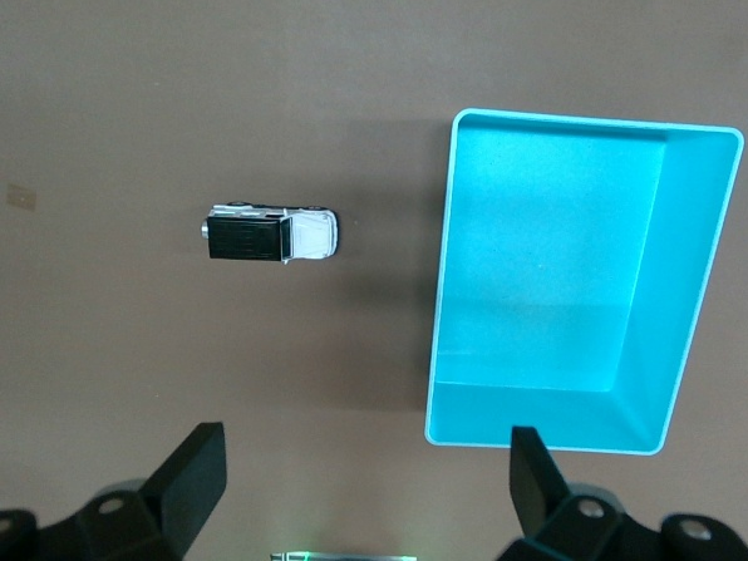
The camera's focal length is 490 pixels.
In the wrist cam, what up/down offset separates the end effector's pointing axis from the turquoise bin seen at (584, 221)? [centimeters] Answer in a sentence.
Aligning the fingers with the turquoise bin, as seen in the wrist camera, takes a vertical move of 6.1 centimetres up.
How far away along the pointing direction is the turquoise bin from the gripper fingertips? [centimeters] Answer in a sentence.
In the gripper's forward direction, the gap from the tips to the turquoise bin measures 36.0 centimetres.
Is the turquoise bin to your left, gripper-wise? (Y/N)
N.
